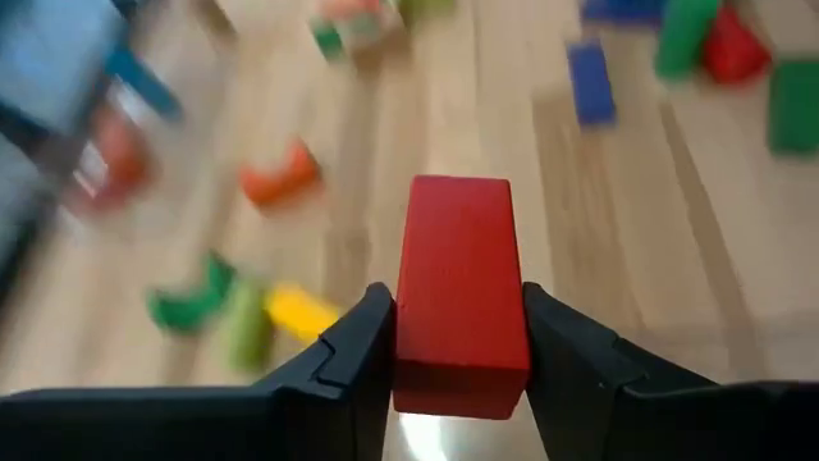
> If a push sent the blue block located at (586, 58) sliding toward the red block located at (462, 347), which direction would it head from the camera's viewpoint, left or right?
Left.
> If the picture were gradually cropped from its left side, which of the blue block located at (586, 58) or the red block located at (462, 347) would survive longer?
The blue block.
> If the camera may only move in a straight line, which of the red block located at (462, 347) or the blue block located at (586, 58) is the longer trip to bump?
The blue block.
